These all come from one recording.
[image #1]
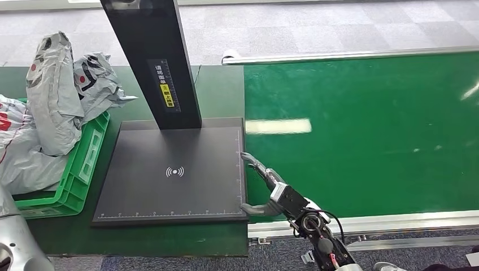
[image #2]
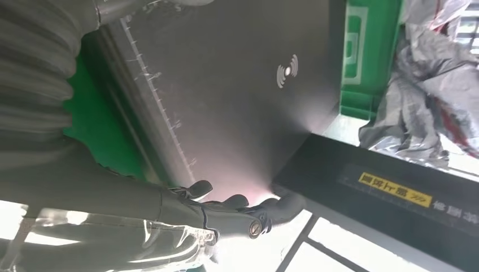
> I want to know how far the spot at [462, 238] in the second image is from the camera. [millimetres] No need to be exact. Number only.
294
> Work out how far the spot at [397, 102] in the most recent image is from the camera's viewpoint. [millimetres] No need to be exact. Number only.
527
